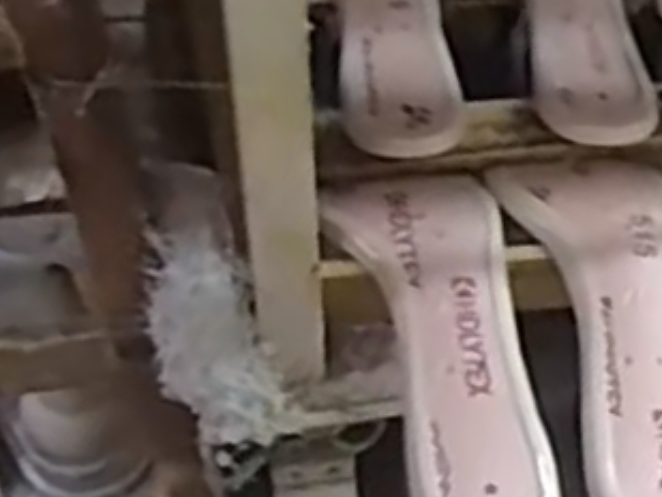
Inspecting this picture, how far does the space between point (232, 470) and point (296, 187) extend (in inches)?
5.61

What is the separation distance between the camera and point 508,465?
0.452 m

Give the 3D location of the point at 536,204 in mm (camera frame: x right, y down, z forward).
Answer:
(85, -18, 531)

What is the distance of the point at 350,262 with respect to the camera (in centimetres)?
51.7

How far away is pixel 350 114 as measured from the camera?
0.546 m

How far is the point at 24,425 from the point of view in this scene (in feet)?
2.549

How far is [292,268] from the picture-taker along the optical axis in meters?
0.475

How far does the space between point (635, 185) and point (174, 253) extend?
191 millimetres

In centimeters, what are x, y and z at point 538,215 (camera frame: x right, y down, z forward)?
(8.5, -1.4, 52.8)

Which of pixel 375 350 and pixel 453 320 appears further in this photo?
pixel 375 350

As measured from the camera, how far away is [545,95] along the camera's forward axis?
1.813 ft

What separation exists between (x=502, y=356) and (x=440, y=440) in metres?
0.046

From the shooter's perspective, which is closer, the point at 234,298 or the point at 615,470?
the point at 615,470

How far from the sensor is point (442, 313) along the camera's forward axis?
0.497 meters

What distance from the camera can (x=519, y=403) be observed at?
1.555ft

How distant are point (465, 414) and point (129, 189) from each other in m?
0.153

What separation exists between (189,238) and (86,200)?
0.140ft

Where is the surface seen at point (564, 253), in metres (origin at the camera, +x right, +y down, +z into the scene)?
(0.093, 0.002, 0.512)

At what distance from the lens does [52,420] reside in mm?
767

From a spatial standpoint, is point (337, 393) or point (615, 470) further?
point (337, 393)

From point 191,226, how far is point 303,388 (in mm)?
79
